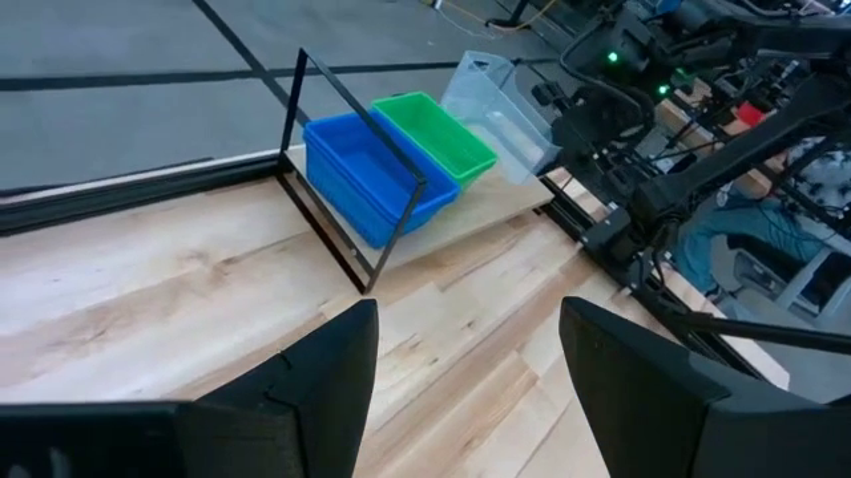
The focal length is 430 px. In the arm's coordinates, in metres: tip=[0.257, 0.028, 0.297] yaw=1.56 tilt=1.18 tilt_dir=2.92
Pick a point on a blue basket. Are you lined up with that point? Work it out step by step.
Blue basket: pixel (367, 206)
Going straight down, the gripper lands: below the image
Error right in the image ≈ 0.021 m
Error up in the image ≈ 0.278 m
Image right, in the arm's axes = (cos(yaw), sin(yaw)) = (cos(1.56), sin(1.56)) = (0.011, 1.000)
Image up, in the arm's axes = (-sin(yaw), cos(yaw)) = (-1.000, 0.011)
Move = error right × image right + error up × image up = 0.021 × (0.011, 1.000) + 0.278 × (-1.000, 0.011) = (-0.278, 0.024) m
Target = tip + move = (0.257, 0.028) + (-0.278, 0.024) = (-0.021, 0.052) m
Length of the move = √((-0.278)² + 0.024²) = 0.279 m
Lined up (within 0.02 m)? 0.279 ≥ 0.02, so no
